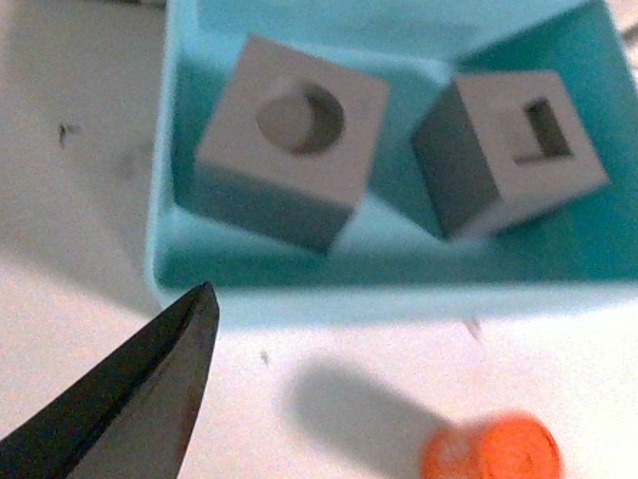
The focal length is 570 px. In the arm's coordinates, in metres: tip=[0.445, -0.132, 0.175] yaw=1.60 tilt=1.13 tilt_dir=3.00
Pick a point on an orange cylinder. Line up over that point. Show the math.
Orange cylinder: pixel (499, 462)
Spot straight below the gripper: (231, 456)
Gap right in the image ≈ 0.117 m
Gap up in the image ≈ -0.005 m
Image right, in the arm's axes = (cos(yaw), sin(yaw)) = (cos(1.60), sin(1.60)) = (-0.029, 1.000)
Image up, in the arm's axes = (-sin(yaw), cos(yaw)) = (-1.000, -0.029)
Move = gap right × image right + gap up × image up = 0.117 × (-0.029, 1.000) + (-0.005) × (-1.000, -0.029) = (0.002, 0.117) m
New position = tip + move = (0.445, -0.132) + (0.002, 0.117) = (0.447, -0.015) m
Length of the move = √(0.002² + 0.117²) = 0.117 m
Lined up already (within 0.02 m)? 0.117 ≥ 0.02, so no
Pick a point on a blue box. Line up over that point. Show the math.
Blue box: pixel (410, 19)
Spot straight below the gripper: (231, 456)
Gap right in the image ≈ 0.082 m
Gap up in the image ≈ 0.303 m
Image right, in the arm's axes = (cos(yaw), sin(yaw)) = (cos(1.60), sin(1.60)) = (-0.029, 1.000)
Image up, in the arm's axes = (-sin(yaw), cos(yaw)) = (-1.000, -0.029)
Move = gap right × image right + gap up × image up = 0.082 × (-0.029, 1.000) + 0.303 × (-1.000, -0.029) = (-0.305, 0.073) m
New position = tip + move = (0.445, -0.132) + (-0.305, 0.073) = (0.140, -0.059) m
Length of the move = √((-0.305)² + 0.073²) = 0.314 m
Lined up already (within 0.02 m)? 0.314 ≥ 0.02, so no
